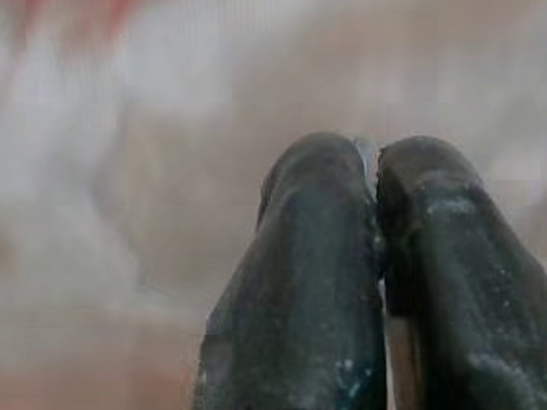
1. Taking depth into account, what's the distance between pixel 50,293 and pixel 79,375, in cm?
3.2
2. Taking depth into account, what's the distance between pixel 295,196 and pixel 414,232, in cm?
1.4
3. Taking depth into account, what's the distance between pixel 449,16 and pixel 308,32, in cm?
3.9
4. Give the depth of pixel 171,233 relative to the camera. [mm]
192
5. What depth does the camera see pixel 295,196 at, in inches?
2.8
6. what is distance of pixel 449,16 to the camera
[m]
0.170
